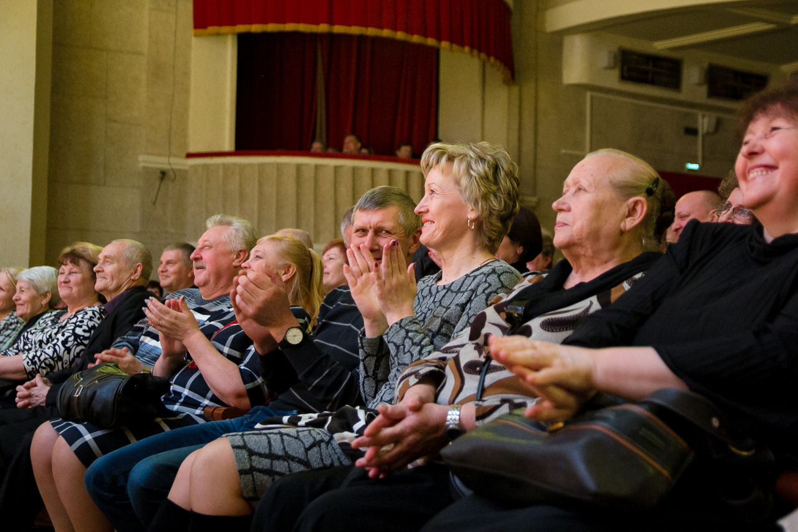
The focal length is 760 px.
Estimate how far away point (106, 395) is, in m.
2.22
